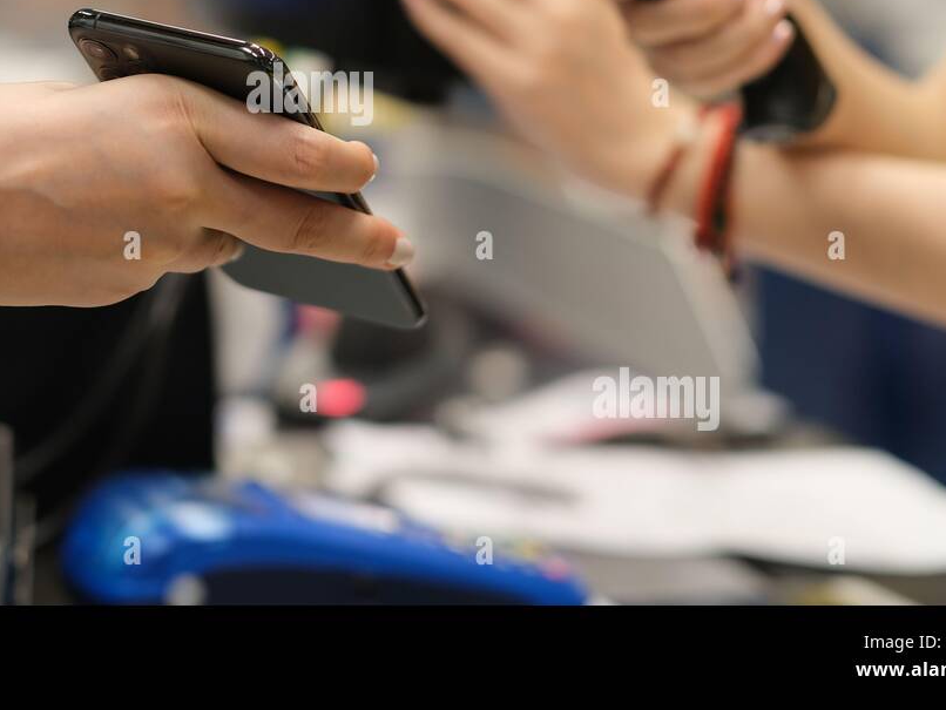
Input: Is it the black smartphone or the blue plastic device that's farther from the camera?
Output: The farther one is the blue plastic device.
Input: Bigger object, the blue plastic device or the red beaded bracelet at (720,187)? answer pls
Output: The blue plastic device is bigger in reality.
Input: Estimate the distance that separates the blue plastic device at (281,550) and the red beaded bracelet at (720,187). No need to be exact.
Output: About 0.22 m apart.
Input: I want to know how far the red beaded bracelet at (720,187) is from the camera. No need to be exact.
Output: It's 0.86 m away.
